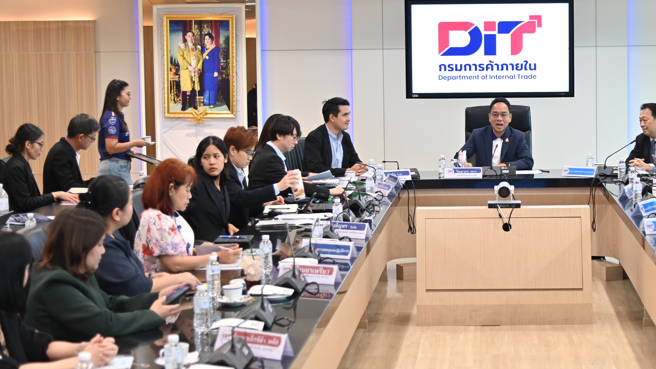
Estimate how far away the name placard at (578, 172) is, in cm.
1013.3
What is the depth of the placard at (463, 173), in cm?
1015.8
